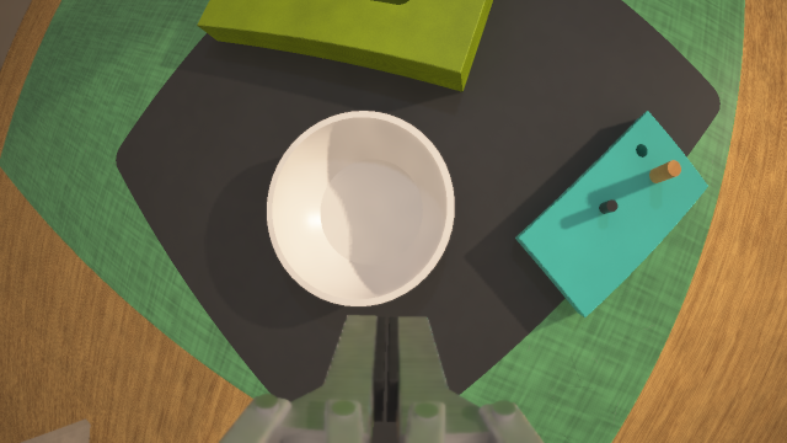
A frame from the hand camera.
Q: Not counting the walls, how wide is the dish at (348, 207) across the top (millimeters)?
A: 99 millimeters.
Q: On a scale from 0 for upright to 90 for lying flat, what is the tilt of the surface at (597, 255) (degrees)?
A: 90°.
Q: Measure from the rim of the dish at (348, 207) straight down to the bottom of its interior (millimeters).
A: 32 millimeters.
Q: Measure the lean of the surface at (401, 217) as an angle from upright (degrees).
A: 90°.
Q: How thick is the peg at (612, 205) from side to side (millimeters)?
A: 6 millimeters.
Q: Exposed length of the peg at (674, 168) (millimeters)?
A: 24 millimeters.
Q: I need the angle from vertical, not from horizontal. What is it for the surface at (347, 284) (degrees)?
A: 28°.
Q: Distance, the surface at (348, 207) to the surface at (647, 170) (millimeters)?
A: 182 millimeters.
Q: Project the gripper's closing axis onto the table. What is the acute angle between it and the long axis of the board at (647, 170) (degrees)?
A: 43°.
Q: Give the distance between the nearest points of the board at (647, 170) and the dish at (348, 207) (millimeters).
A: 38 millimeters.
